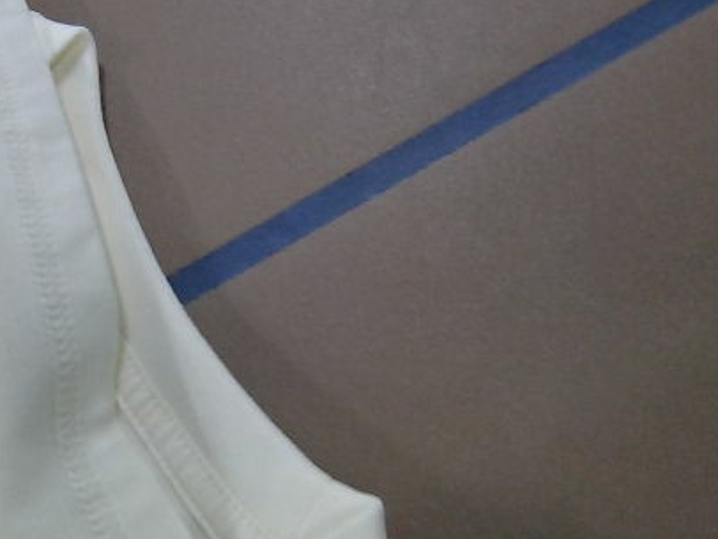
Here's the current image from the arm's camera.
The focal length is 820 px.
How far is point column 280, row 117 from where the picture was taken (cm)?
23.2 cm
What distance separates point column 237, row 368 from the camera (cm)?
20.8 cm
What's the z-distance of point column 508, row 82 from the camera (cm)?
22.5 cm
What's the range from the camera to point column 407, row 85 (cm)?
22.9 cm
8 cm — is point column 554, row 347 closer than that to the camera?
no
